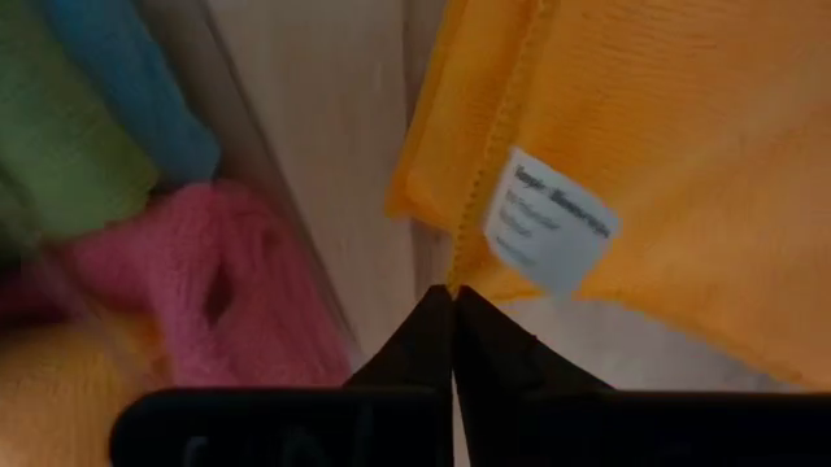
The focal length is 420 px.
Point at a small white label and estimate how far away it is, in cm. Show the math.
Location: (552, 221)
Endpoints: (516, 269), (570, 181)
Apparent span = sqrt((570 - 516)^2 + (269 - 181)^2) = 103 px
Actual span: about 3.4 cm
Distance = focal length * actual span / apparent span = 420 * 3.4 / 103 = 13.9 cm
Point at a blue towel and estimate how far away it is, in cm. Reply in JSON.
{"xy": [111, 46], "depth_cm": 10.6}
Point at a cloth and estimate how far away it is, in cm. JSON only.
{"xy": [662, 96], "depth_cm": 11.3}
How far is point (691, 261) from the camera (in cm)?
13.5
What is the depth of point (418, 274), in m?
0.164
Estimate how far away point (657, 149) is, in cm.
12.0
